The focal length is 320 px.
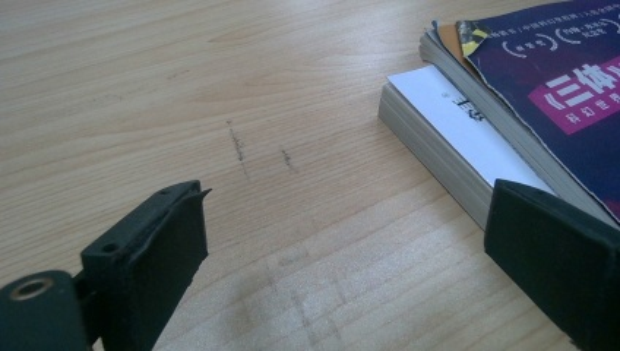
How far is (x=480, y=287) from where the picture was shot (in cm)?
12.0

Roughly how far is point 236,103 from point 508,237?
0.489 feet

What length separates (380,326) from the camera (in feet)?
0.372

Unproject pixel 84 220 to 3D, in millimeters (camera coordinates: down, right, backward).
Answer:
(20, -102, -142)

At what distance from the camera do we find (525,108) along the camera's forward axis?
0.129 meters

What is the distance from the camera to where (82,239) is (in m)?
0.137

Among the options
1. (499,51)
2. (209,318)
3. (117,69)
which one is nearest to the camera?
(209,318)

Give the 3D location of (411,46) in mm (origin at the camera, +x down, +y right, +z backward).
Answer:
(-85, 66, -206)

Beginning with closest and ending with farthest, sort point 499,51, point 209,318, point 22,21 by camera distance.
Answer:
point 209,318 → point 499,51 → point 22,21

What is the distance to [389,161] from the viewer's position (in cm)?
15.4

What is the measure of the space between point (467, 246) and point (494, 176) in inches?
1.20

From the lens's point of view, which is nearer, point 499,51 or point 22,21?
point 499,51

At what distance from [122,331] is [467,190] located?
0.413 ft

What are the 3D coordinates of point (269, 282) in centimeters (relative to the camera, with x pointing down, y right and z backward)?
(4.2, -1.6, -12.3)

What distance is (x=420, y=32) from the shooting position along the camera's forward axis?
0.703 ft

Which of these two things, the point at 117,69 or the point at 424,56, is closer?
the point at 424,56

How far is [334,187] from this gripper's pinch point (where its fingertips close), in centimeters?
3.4

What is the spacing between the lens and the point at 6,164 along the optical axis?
0.532ft

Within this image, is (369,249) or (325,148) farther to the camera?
(325,148)

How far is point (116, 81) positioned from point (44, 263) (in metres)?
0.116

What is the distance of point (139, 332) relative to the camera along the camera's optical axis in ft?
0.212

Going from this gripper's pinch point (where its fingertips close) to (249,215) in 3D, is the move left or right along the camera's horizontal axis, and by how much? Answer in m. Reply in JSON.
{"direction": "left", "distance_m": 0.036}

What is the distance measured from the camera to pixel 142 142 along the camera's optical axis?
0.547ft

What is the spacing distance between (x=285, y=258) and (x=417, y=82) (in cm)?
10.2

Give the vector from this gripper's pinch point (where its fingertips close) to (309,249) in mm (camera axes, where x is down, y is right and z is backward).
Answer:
(23, -10, -17)

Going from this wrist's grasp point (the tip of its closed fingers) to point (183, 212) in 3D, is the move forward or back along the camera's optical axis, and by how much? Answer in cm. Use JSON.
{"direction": "back", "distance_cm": 3.2}
